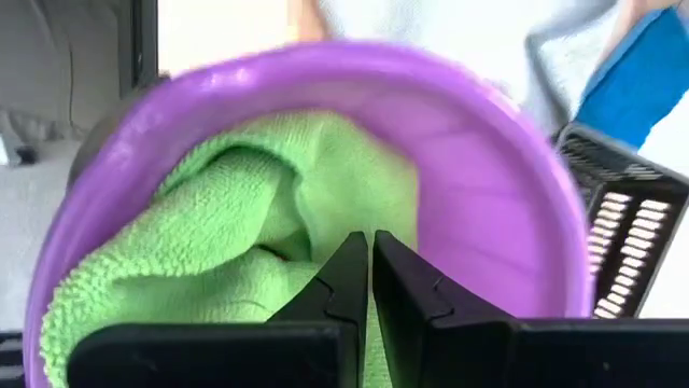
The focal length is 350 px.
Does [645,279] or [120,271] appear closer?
[120,271]

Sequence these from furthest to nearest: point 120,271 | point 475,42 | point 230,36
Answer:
point 475,42 → point 230,36 → point 120,271

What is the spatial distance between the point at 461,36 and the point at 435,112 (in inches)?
6.03

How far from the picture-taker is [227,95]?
0.090m

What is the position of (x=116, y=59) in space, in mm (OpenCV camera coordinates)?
(-136, -80, 209)

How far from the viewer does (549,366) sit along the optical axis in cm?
3.5

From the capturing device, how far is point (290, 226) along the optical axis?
13.2 centimetres

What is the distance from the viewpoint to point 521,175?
0.388ft

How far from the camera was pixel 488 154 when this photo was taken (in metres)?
0.121

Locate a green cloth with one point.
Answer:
(258, 237)

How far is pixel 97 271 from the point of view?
0.272ft

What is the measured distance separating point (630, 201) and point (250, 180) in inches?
10.86

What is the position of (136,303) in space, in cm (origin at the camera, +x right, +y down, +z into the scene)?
(-5.3, 2.9, 9.0)

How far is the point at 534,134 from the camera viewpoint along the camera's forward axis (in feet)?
0.357

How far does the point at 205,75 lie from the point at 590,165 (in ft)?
0.858

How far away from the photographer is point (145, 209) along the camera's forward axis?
0.315 feet

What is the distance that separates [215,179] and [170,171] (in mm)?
12

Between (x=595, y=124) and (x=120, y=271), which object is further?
(x=595, y=124)
